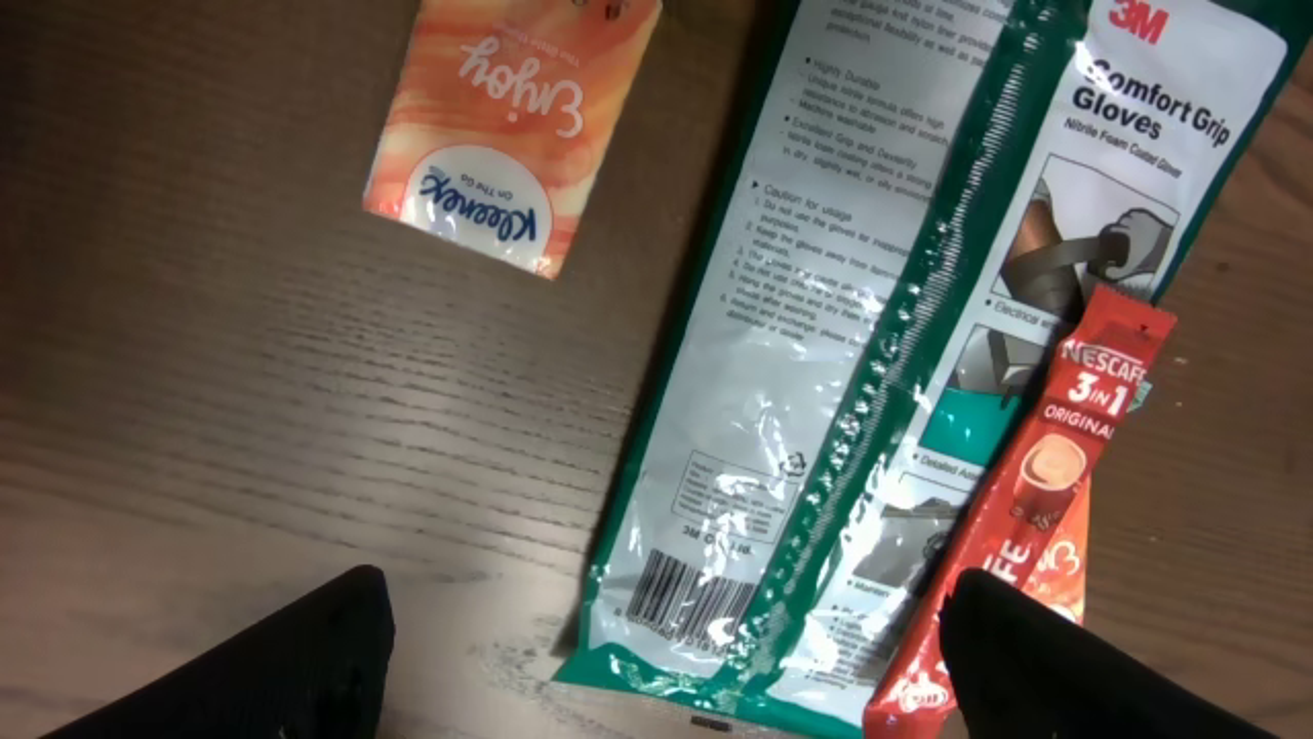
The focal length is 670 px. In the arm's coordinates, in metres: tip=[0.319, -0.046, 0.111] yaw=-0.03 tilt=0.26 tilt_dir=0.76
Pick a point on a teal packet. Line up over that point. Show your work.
Teal packet: pixel (823, 432)
Going straight down, the gripper lands at: (586, 373)
Offset right in the image ≈ 0.066 m
Offset up in the image ≈ -0.012 m
Image right, in the arm's axes = (cos(yaw), sin(yaw)) = (cos(-0.03), sin(-0.03)) = (1.000, -0.030)
Image up, in the arm's axes = (-sin(yaw), cos(yaw)) = (0.030, 1.000)
Move = offset right × image right + offset up × image up = 0.066 × (1.000, -0.030) + (-0.012) × (0.030, 1.000) = (0.066, -0.014) m
Goal = tip + move = (0.319, -0.046) + (0.066, -0.014) = (0.385, -0.060) m
Length of the move = √(0.066² + (-0.014)²) = 0.067 m
Already lined up (within 0.02 m)? 0.067 ≥ 0.02, so no
